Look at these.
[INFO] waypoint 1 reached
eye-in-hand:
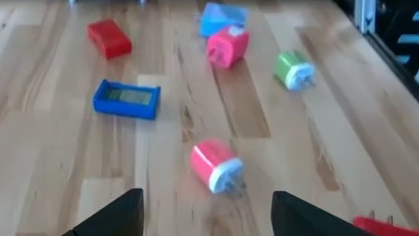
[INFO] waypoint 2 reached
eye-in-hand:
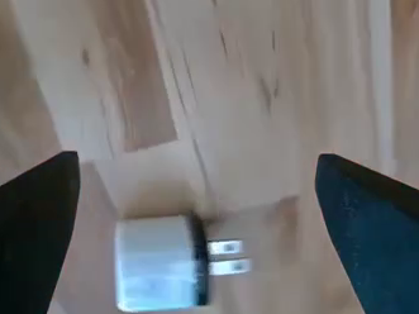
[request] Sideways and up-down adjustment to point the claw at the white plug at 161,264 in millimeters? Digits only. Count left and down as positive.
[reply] [+10, +49]
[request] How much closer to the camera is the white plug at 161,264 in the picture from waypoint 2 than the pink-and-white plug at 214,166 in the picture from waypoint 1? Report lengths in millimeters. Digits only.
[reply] 109
